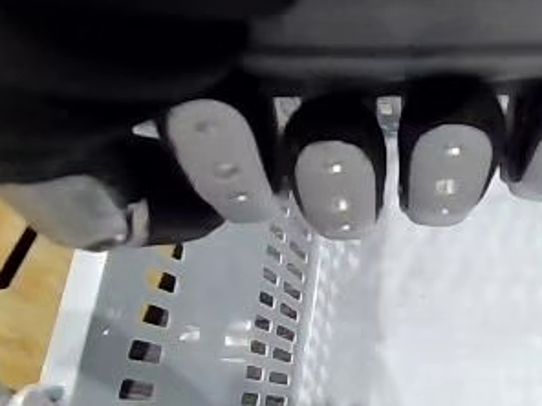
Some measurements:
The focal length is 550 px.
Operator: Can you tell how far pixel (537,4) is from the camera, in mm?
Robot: Maybe 61 millimetres.
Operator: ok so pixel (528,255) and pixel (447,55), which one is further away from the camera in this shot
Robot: My answer is pixel (528,255).
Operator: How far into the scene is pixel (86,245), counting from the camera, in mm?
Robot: Close to 92 millimetres.
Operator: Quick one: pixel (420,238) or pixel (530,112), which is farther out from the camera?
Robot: Looks like pixel (420,238).
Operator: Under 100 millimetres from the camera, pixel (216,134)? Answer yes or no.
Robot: yes
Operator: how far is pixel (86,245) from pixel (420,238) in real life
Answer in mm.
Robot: My estimate is 292 millimetres.
